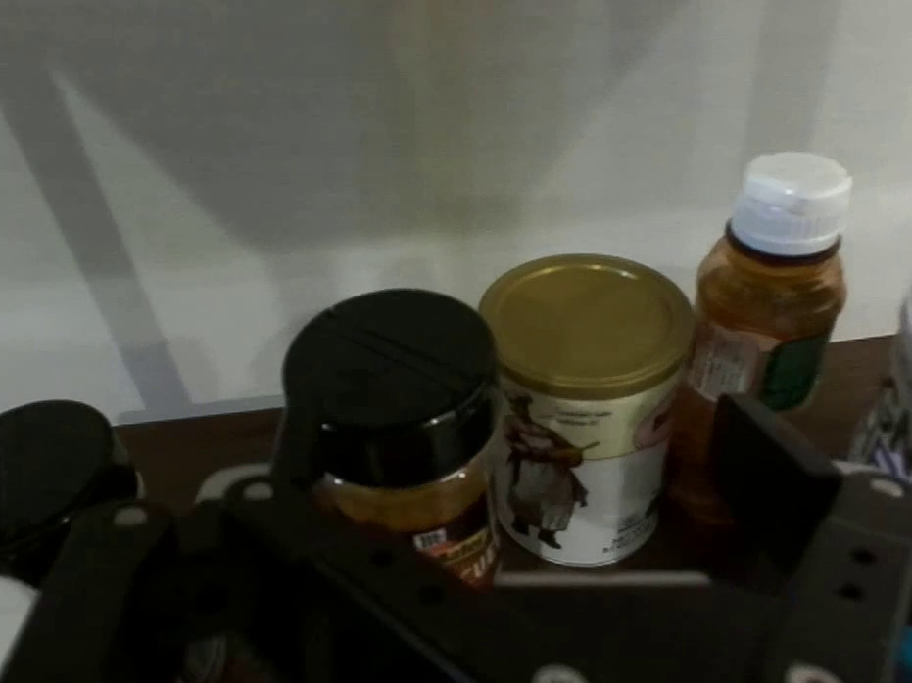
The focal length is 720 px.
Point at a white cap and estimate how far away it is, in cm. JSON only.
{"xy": [793, 206], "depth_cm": 20.7}
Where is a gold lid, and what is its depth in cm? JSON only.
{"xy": [585, 391], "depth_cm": 21.8}
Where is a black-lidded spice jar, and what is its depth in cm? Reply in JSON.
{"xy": [389, 391], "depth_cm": 17.3}
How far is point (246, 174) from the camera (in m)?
0.409
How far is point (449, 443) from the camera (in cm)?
17.2
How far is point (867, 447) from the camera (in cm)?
18.8
